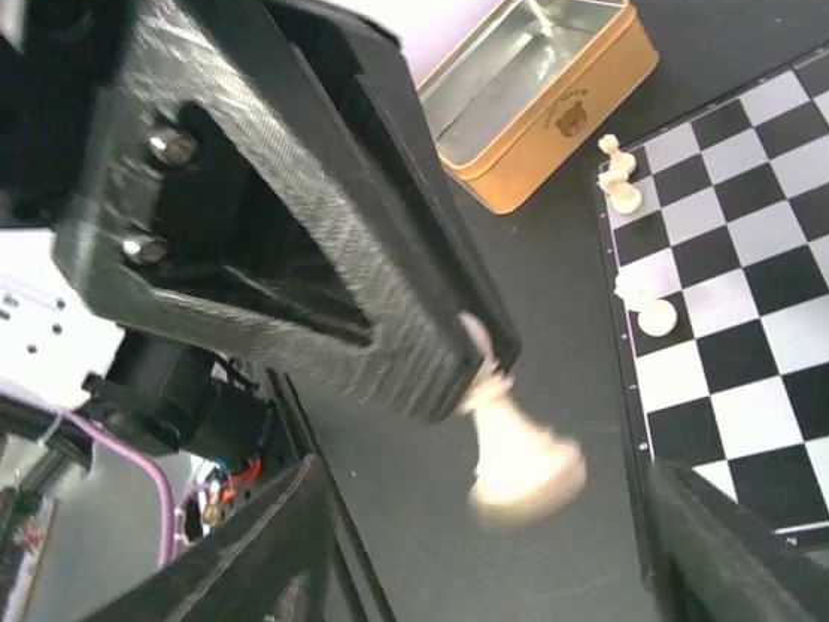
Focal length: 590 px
Side of the board @ (793, 222) with respect to the end effector: left or right?
Right.
Report the distance the board @ (793, 222) lies ahead of the fingertips along the gripper's heading. In cm, please.
20.8 centimeters.
